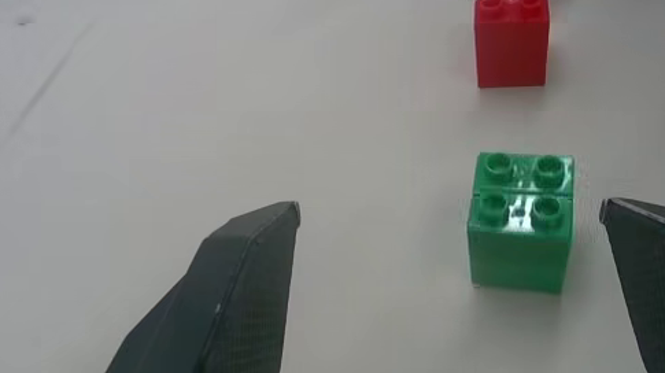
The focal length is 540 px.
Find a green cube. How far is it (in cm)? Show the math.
Location: (521, 218)
Opposite edges: (514, 288), (528, 155)
Size in the image = √((528 - 514)² + (288 - 155)²) = 134 px
Actual size ≈ 4.6 cm
Distance = focal length · actual size / size in the image = 540 · 4.6 / 134 = 18.5 cm
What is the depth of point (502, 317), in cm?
18.0
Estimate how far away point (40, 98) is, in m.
0.332
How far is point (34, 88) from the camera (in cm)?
33.8
